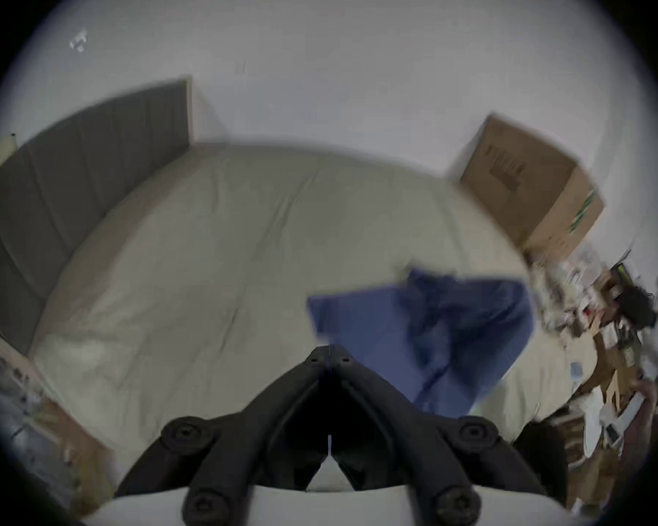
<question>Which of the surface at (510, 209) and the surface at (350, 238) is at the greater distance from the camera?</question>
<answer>the surface at (510, 209)</answer>
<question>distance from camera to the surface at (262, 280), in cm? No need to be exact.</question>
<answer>34 cm</answer>
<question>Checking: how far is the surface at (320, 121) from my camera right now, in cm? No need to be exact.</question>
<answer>84 cm</answer>
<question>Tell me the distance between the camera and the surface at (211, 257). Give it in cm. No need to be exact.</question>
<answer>35 cm</answer>
